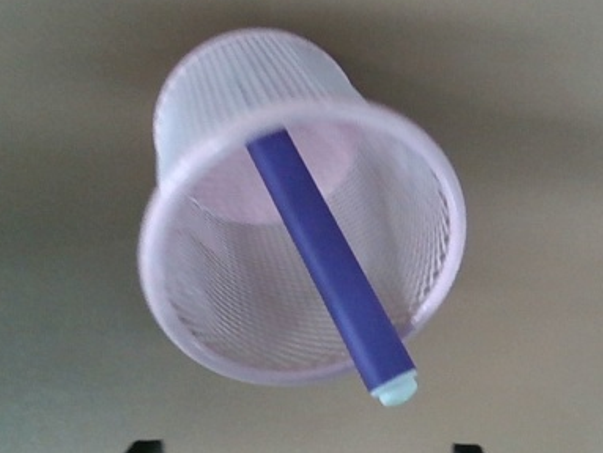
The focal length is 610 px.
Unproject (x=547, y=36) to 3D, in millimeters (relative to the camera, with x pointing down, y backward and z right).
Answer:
(-81, -253, 104)

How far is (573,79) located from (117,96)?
193 millimetres

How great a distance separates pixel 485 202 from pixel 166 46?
6.30 inches

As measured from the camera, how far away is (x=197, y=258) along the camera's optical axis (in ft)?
0.683

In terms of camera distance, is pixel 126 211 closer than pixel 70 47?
No

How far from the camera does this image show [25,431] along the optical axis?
11.51 inches

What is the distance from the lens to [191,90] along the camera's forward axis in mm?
199

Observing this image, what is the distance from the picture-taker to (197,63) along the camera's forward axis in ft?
0.701

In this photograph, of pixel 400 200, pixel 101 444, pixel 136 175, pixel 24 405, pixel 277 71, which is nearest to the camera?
pixel 277 71

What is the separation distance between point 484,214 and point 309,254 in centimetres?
14.5

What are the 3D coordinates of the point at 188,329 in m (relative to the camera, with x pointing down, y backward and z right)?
(0.028, -0.169, -0.031)

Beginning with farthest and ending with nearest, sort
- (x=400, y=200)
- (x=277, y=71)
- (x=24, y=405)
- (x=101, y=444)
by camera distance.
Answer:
(x=101, y=444) > (x=24, y=405) > (x=400, y=200) > (x=277, y=71)

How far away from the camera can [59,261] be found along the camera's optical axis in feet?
0.834

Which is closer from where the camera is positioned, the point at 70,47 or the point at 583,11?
the point at 70,47

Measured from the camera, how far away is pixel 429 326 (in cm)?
31.9

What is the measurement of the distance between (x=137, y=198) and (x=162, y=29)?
0.067m

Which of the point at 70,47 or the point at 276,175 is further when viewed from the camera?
the point at 70,47

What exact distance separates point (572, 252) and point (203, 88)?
22.2 cm

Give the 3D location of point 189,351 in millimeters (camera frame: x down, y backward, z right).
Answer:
(35, -170, -31)

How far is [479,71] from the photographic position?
0.253 metres

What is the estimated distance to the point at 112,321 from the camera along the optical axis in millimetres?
274

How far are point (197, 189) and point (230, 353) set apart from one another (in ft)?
0.288

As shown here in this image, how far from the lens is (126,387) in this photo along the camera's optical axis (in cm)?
29.3
